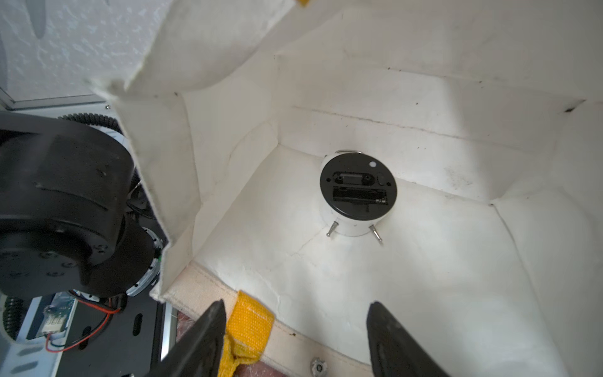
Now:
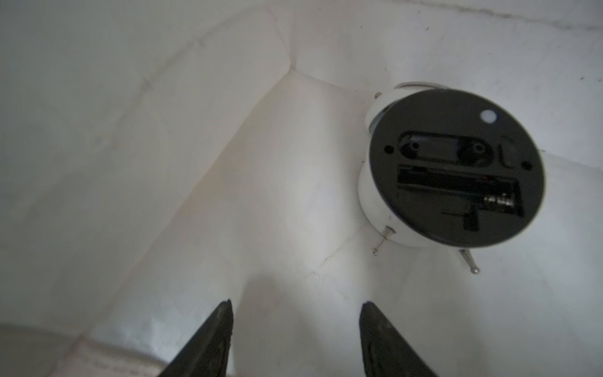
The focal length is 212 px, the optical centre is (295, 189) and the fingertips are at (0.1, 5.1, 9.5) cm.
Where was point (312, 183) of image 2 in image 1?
[293, 204]
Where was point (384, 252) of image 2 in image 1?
[336, 240]
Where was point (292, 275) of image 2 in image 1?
[284, 254]
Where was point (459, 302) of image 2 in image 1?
[376, 263]
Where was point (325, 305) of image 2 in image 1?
[304, 270]
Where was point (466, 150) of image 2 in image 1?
[364, 179]
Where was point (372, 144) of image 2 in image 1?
[320, 177]
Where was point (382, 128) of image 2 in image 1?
[325, 170]
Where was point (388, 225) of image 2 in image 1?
[334, 220]
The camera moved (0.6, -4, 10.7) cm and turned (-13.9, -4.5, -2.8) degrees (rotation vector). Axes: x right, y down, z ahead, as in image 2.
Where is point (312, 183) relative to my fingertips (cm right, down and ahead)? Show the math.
Match in image 1: (293, 204)
Lens distortion: small
Without the rotation = (293, 204) rotated by (13.9, 4.5, 2.8) degrees = (310, 152)
Shift in y = 152 - 183 = -31 px
Pixels from centre = 152 - 189 = -37 px
Depth = (focal length * move down - pixels from centre * move ahead) / shift = (212 * (-4) - (-37) * 10.7) / (-31) = (-848 - (-395.9)) / (-31) = -452.1 / (-31) = 14.6 cm
Right of the camera = (x - centre x) * depth / focal length = (312 - 295) * 14.6 / 212 = 1.2 cm
Down from the camera = (y - centre y) * depth / focal length = (183 - 189) * 14.6 / 212 = -0.4 cm
From the fingertips = (right, down, depth) - fingertips = (1.2, -0.4, 14.6) - (0.1, 5.1, 9.5) = (1.1, -5.5, 5.1) cm
Between the fingers? no
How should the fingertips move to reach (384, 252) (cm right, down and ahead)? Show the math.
Match in image 1: (336, 240)
Lens distortion: small
Without the rotation = (336, 240) rotated by (13.9, 4.5, 2.8) degrees = (351, 190)
Shift in y = 190 - 252 = -62 px
Pixels from centre = 190 - 189 = 1 px
Depth = (focal length * move down - pixels from centre * move ahead) / shift = (212 * (-4) - 1 * 10.7) / (-62) = (-848 - 10.7) / (-62) = -858.7 / (-62) = 13.9 cm
Right of the camera ~ 5.9 cm
Down from the camera ~ 3.9 cm
From the fingertips = (right, down, depth) - fingertips = (5.9, 3.9, 13.9) - (0.1, 5.1, 9.5) = (5.8, -1.2, 4.4) cm
Between the fingers? no
